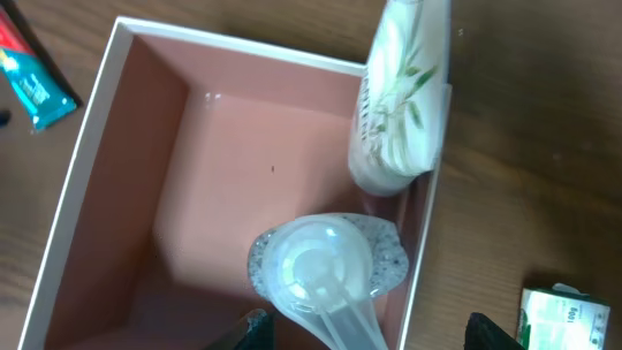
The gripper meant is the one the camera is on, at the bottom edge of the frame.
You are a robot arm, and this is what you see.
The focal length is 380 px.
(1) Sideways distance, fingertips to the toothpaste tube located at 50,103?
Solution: My estimate is 239 mm to the left.
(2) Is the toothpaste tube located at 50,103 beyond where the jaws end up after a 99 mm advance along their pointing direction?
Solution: Yes
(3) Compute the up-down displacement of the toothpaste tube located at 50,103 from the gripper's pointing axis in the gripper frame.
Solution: Just 26 mm up.
